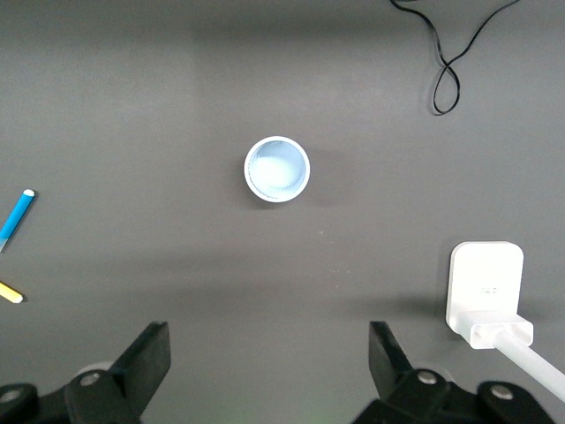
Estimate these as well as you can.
Depth of the surface at (366, 77) from the viewer? I need it in cm. Digits only.
54.2
Of the surface at (63, 374) and the pale blue cup, which sits deeper in the scene?
surface at (63, 374)
Give me the depth of the surface at (537, 289). I need it in cm. Digits only.
60.7
